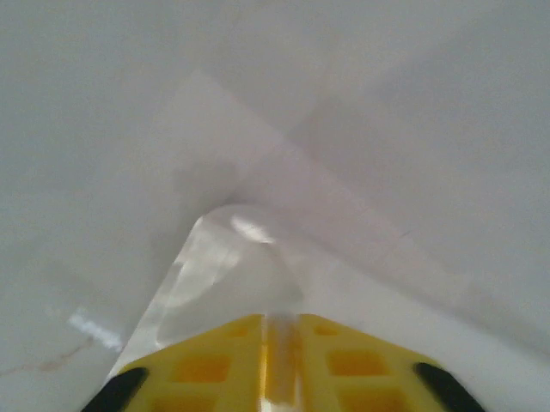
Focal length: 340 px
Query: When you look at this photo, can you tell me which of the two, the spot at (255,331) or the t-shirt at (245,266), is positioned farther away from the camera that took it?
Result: That would be the t-shirt at (245,266).
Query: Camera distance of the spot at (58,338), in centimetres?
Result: I'd say 15.0 cm.
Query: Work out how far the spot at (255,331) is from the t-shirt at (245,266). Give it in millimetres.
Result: ~85 mm
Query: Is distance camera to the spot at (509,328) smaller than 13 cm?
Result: no
